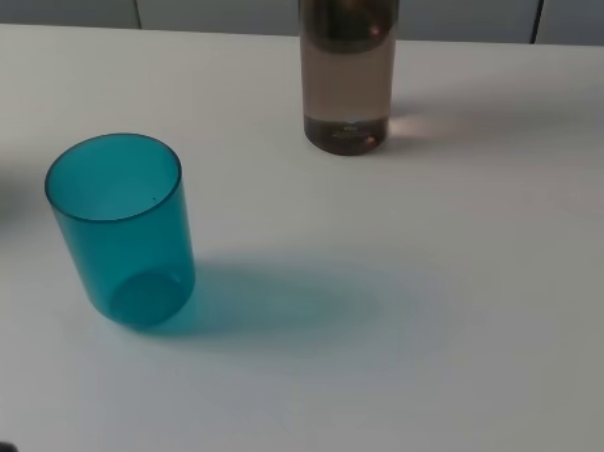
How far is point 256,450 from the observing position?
1.343 ft

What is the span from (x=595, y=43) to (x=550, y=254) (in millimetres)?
414

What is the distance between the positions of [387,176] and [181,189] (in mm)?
189

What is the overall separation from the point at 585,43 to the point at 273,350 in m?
0.56

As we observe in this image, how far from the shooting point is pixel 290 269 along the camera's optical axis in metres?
0.50

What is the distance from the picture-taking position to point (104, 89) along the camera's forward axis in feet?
2.07

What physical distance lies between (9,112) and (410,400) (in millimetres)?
375

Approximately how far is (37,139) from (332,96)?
217 mm

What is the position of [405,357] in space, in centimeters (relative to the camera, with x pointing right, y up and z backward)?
(5.9, -7.5, -45.1)

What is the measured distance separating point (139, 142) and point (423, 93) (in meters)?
0.28

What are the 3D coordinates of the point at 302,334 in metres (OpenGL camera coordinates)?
(0.000, -0.063, -0.461)

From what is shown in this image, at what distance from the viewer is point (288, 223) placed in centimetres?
52.6

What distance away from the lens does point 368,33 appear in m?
0.51

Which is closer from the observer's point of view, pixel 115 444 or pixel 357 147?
pixel 115 444

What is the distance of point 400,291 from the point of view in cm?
48.6

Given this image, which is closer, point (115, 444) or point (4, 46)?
point (115, 444)

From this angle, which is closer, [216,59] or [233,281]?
[233,281]

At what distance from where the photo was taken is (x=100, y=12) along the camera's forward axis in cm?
85.9

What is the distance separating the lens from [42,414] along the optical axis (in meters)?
0.42

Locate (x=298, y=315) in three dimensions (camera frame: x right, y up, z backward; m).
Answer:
(-0.002, -0.053, -0.471)

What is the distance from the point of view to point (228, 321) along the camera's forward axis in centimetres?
46.8
